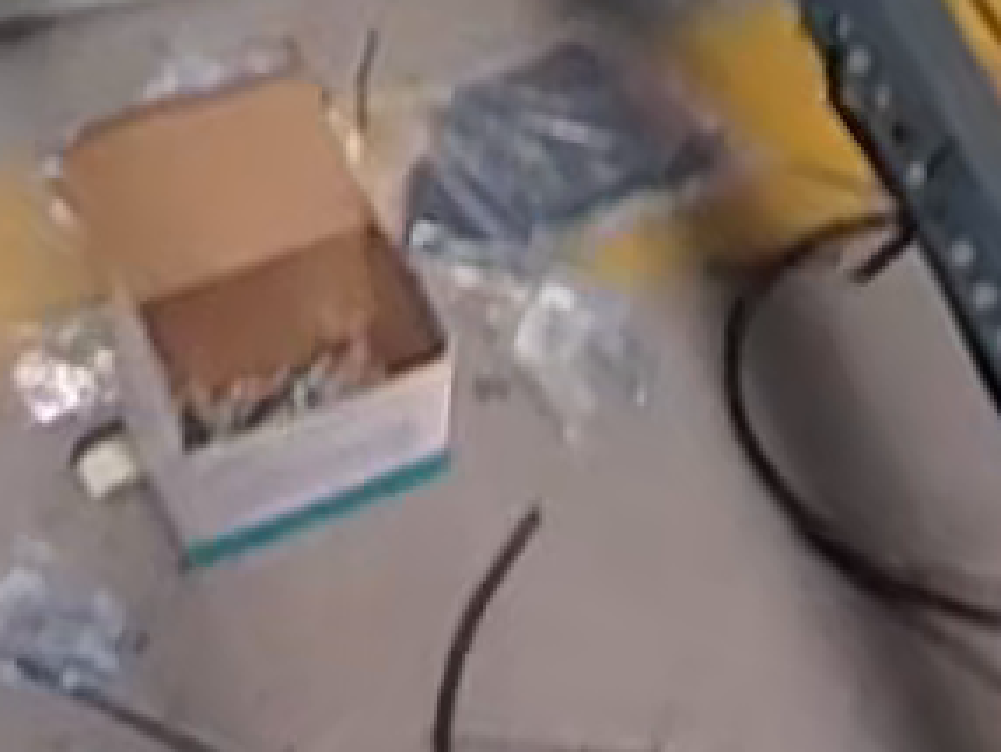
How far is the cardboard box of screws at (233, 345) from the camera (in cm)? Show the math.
Endpoints: (188, 94), (327, 515)
Actual size: about 19.2 cm
Size in the image = sqrt((327 - 188)^2 + (515 - 94)^2) = 443 px
Focal length: about 2660 px
Distance = focal length * actual size / size in the image = 2660 * 19.2 / 443 = 115.3 cm
